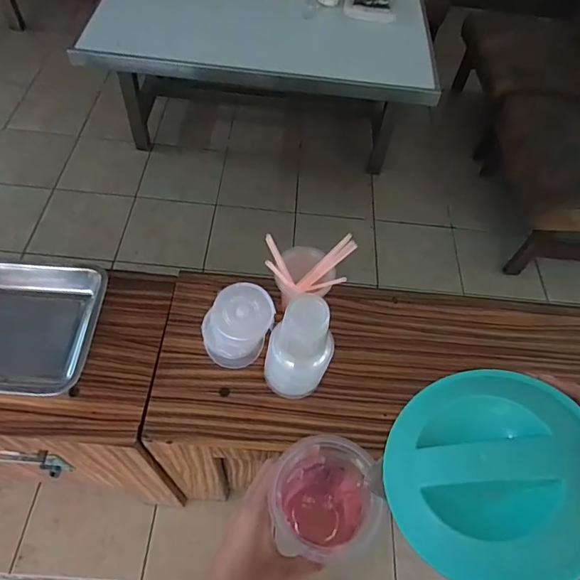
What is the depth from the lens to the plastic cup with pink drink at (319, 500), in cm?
37.9
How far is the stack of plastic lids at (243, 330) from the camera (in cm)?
71.4
